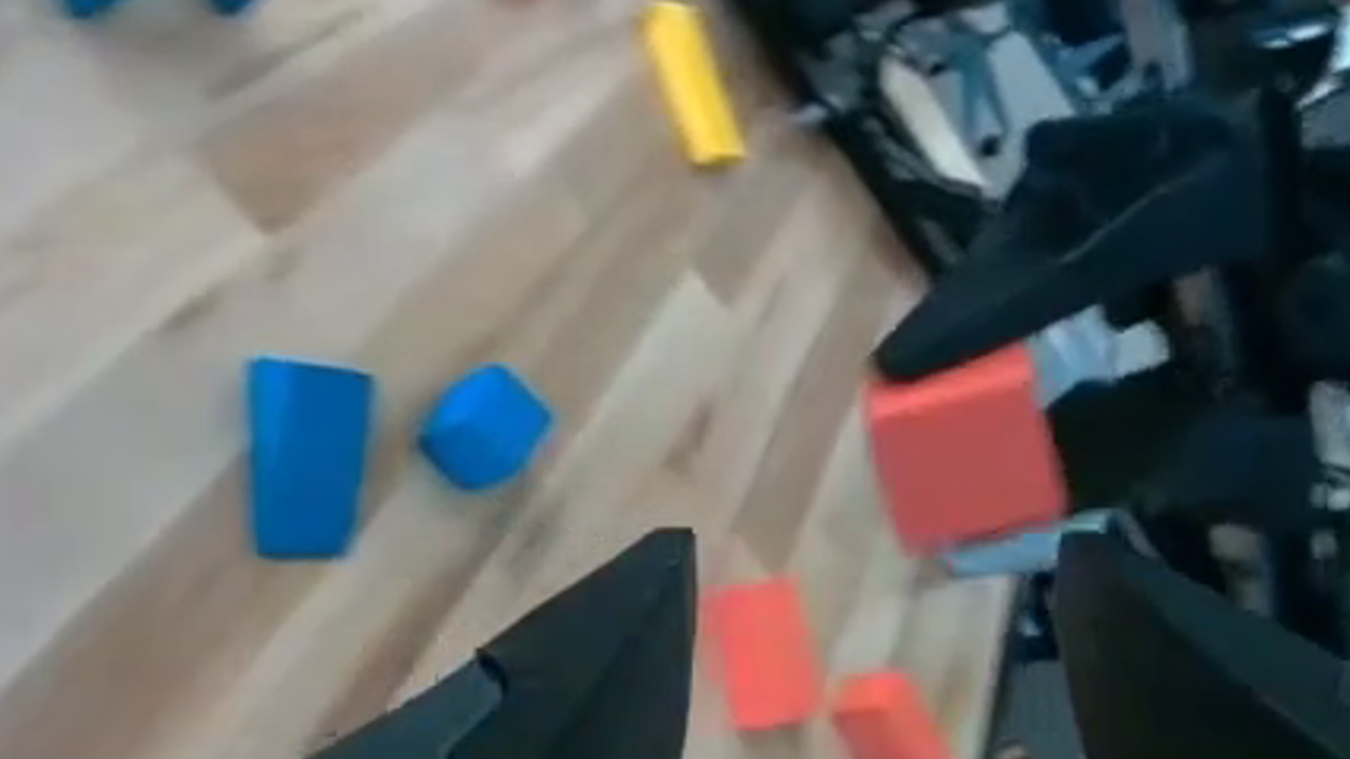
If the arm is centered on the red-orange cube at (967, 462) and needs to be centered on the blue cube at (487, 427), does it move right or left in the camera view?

Left.

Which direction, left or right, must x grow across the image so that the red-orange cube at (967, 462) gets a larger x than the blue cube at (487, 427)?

Right.

